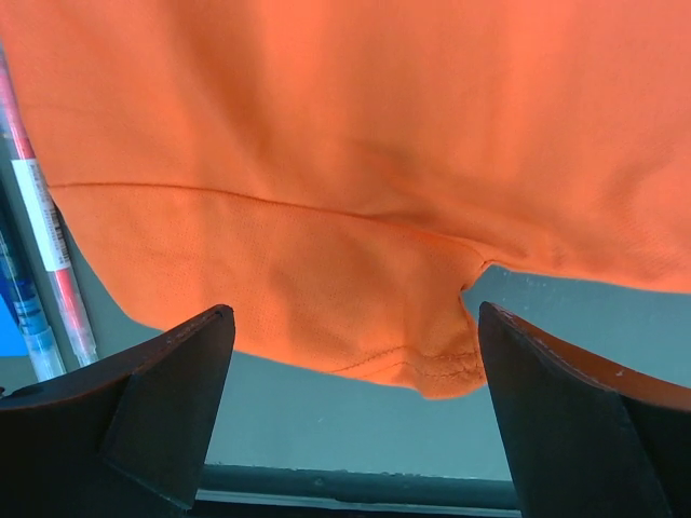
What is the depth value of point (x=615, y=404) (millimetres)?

69 millimetres

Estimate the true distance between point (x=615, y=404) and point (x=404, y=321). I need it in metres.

0.109 metres

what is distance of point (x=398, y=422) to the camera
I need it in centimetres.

21.0 centimetres

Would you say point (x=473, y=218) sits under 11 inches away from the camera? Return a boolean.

true

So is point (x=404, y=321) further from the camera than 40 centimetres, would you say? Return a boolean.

false

